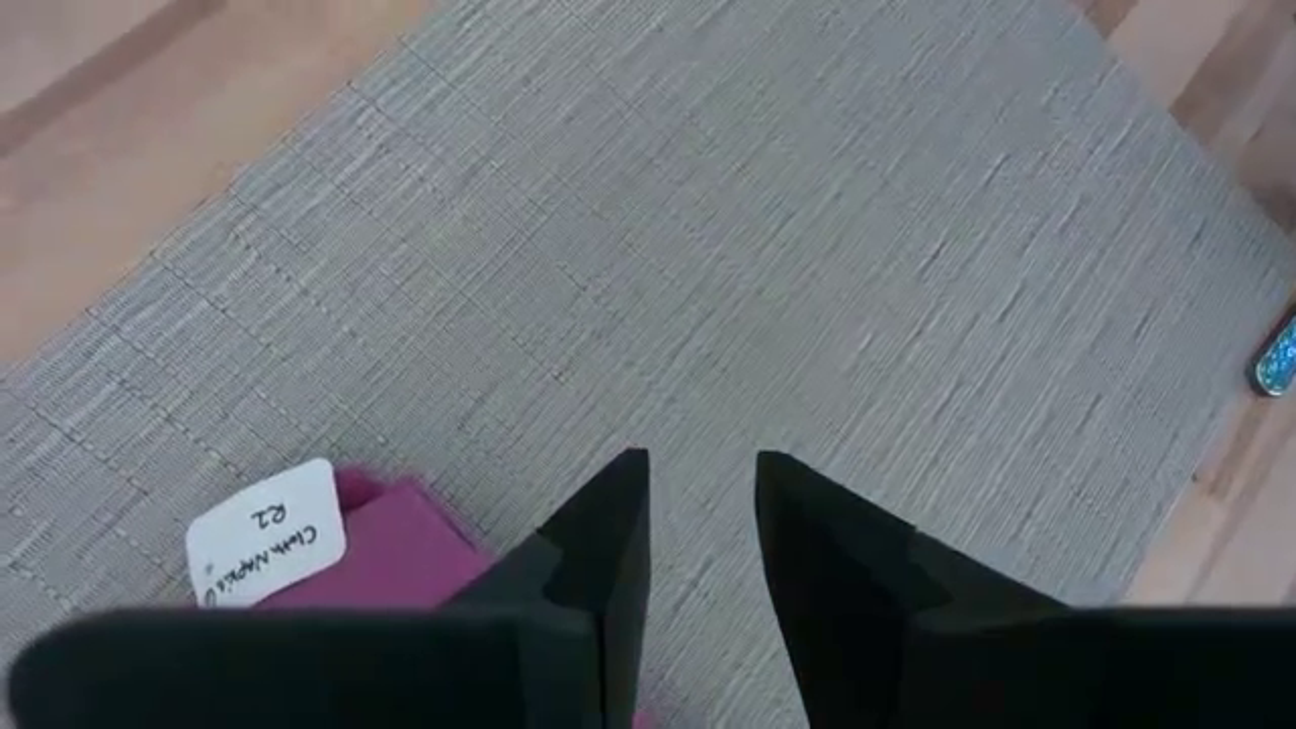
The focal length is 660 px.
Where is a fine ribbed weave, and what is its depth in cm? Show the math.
Pixel: (811, 266)
Edge pixels: (27, 364), (1242, 364)
Size in the image = 1242 − 27 = 1215 px
Actual size ≈ 48.6 cm
Distance = focal length × actual size ÷ size in the image = 660 × 48.6 ÷ 1215 = 26.4 cm
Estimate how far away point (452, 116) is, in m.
0.237
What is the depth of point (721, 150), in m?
0.260
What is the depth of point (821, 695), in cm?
8.0
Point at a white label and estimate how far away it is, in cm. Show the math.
Pixel: (264, 531)
Edge pixels: (189, 576), (339, 501)
Size in the image = √((339 − 189)² + (576 − 501)²) = 168 px
Actual size ≈ 4.8 cm
Distance = focal length × actual size ÷ size in the image = 660 × 4.8 ÷ 168 = 18.9 cm
